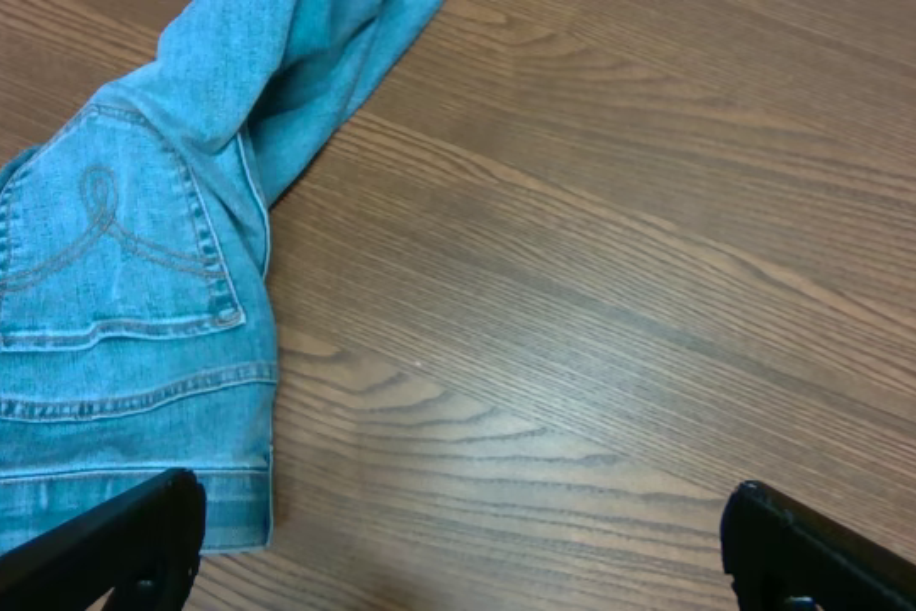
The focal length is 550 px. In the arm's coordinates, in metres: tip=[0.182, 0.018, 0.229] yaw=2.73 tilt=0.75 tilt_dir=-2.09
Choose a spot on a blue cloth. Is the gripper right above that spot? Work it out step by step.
Blue cloth: at (102, 347)
Going straight down, the gripper lands at: (425, 478)
Error right in the picture ≈ -0.175 m
Error up in the picture ≈ 0.066 m
Picture right, in the arm's axes = (cos(yaw), sin(yaw)) = (cos(2.73), sin(2.73)) = (-0.916, 0.400)
Picture up, in the arm's axes = (-sin(yaw), cos(yaw)) = (-0.400, -0.916)
Move = error right × picture right + error up × picture up = -0.175 × (-0.916, 0.400) + 0.066 × (-0.400, -0.916) = (0.134, -0.130) m
New position = tip + move = (0.182, 0.018) + (0.134, -0.130) = (0.316, -0.112) m
Length of the move = √(0.134² + (-0.130)²) = 0.187 m
Lined up (within 0.02 m)? 0.187 ≥ 0.02, so no
